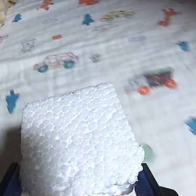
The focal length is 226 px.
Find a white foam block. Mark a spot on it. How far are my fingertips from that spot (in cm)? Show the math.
Where the fingertips would meet: at (80, 172), depth ≈ 12.9 cm
White foam block: at (81, 144), depth ≈ 11.0 cm
Ahead = object depth − fingertip depth = 11.0 − 12.9 = -1.9 cm
Right of the fingertips ≈ 0.0 cm
Down from the fingertips ≈ -1.9 cm
Total distance = √(ahead² + right² + down²) = √((-1.9)² + 0.0² + (-1.9)²) = 2.7 cm
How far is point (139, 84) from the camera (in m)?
0.224
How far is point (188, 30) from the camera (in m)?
0.262
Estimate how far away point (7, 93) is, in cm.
25.3
